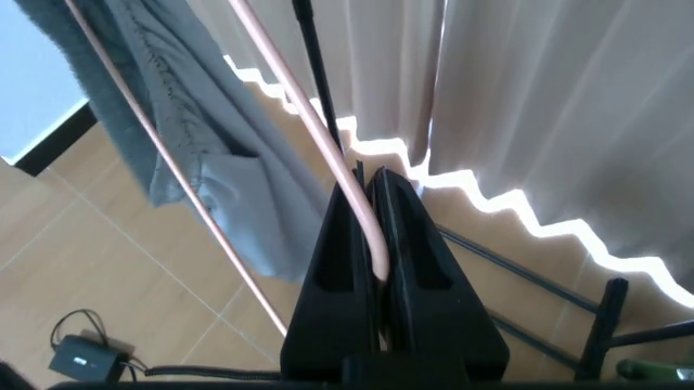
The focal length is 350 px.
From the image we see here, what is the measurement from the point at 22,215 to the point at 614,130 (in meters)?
1.898

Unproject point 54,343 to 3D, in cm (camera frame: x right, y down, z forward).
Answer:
(-91.1, 47.2, 109.2)

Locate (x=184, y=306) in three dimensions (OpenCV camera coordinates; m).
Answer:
(-0.495, 0.347, 1.085)

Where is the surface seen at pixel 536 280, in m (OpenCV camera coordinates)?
(0.517, 0.231, 0.940)

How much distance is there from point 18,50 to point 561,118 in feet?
5.804

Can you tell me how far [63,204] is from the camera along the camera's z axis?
1327mm

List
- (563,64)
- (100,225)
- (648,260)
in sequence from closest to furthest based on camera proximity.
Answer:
(563,64)
(648,260)
(100,225)

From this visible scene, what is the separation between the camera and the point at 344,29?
0.820 m

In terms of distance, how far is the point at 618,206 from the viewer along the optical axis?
876mm

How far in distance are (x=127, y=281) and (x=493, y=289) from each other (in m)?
1.141

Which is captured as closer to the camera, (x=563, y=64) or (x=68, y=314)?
(x=563, y=64)

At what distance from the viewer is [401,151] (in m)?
1.128

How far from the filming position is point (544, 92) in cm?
66.8

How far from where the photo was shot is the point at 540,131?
77.0 centimetres

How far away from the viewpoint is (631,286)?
897mm

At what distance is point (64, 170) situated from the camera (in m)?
1.393

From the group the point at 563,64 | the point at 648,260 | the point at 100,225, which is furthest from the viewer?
the point at 100,225

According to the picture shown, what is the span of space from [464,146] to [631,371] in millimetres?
596

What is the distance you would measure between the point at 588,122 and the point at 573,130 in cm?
3.8

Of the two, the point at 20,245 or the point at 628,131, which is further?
the point at 20,245

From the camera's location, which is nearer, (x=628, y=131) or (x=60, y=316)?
(x=628, y=131)

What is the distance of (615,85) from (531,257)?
1.689 ft

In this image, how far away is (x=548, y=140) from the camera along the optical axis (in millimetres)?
789
